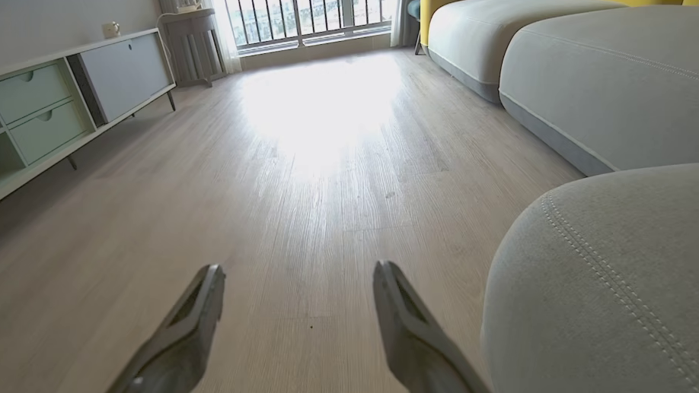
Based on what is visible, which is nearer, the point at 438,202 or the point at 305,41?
the point at 438,202

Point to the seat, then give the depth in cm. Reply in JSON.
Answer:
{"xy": [647, 304], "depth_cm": 27.7}

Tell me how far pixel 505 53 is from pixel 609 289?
1376 mm

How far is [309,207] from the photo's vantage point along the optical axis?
114.0 centimetres

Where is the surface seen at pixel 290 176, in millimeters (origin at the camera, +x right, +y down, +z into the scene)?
(-214, -71, 1349)

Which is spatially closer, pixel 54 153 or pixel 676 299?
pixel 676 299

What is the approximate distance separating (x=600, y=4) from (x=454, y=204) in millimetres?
1064

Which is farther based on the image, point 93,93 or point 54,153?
point 93,93

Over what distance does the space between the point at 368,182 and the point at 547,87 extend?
1.932 feet

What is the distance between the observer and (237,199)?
1228mm

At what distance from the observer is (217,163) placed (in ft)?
5.04

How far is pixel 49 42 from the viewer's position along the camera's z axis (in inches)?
70.80

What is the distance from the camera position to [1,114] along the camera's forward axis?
1.12 m

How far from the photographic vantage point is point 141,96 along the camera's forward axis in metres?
2.00

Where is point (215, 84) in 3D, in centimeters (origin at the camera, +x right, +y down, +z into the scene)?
(-112.9, -94.8, 309.6)

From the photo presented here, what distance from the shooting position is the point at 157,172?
1.54 m

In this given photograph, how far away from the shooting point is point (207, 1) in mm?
3148

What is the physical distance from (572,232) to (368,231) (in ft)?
2.16
